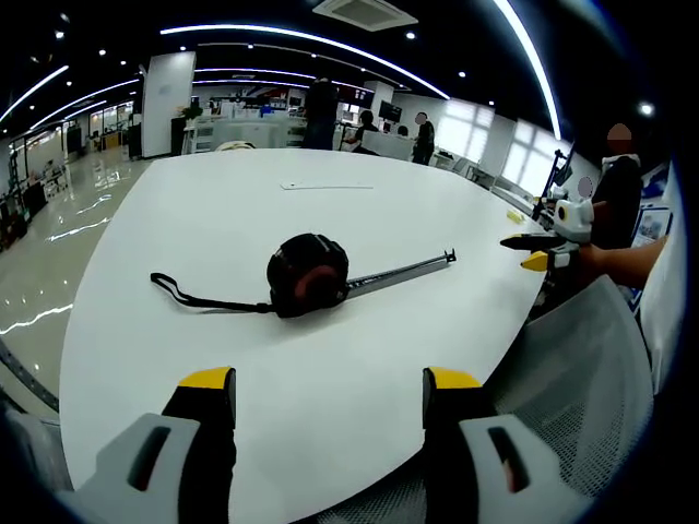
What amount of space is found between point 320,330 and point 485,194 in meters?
1.613

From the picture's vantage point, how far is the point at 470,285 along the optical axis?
369mm

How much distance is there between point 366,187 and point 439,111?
22.105 ft

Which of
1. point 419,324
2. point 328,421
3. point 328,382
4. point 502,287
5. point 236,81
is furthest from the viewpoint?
point 236,81

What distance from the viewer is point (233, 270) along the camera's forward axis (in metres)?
0.285

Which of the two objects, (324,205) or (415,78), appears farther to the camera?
(415,78)

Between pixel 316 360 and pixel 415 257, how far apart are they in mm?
276

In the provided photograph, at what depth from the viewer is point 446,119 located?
5.053 m

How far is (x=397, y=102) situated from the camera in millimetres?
5977

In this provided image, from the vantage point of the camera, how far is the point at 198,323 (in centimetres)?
20.8

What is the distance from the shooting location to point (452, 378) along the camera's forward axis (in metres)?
0.086

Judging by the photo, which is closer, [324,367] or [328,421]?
[328,421]

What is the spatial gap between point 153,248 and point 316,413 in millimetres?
337

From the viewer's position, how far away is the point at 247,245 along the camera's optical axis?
1.101 ft

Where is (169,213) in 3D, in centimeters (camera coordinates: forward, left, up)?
(37.0, 34.9, 10.7)

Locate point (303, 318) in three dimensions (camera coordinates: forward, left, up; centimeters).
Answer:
(25.0, 4.1, -5.8)

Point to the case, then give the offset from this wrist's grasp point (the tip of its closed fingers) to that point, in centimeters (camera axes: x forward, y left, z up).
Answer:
(309, 274), offset (10.1, 3.2, 5.0)

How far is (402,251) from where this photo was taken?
0.410 m
